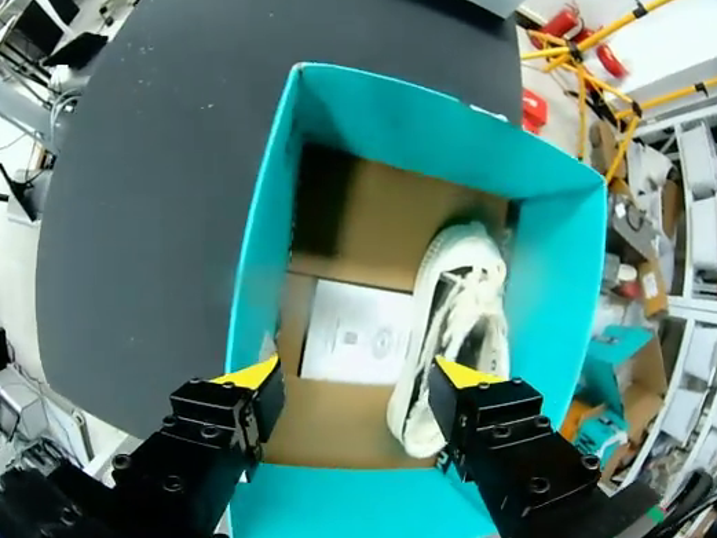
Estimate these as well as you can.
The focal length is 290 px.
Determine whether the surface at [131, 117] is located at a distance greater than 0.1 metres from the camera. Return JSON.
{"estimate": true}
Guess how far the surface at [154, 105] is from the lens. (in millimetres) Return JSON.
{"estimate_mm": 259}
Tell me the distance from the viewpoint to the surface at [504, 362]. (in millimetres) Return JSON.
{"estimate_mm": 239}
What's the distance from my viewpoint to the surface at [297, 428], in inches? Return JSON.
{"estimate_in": 12.1}
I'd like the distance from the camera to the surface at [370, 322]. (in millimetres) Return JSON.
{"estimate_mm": 317}
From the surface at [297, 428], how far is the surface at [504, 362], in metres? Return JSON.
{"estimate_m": 0.243}
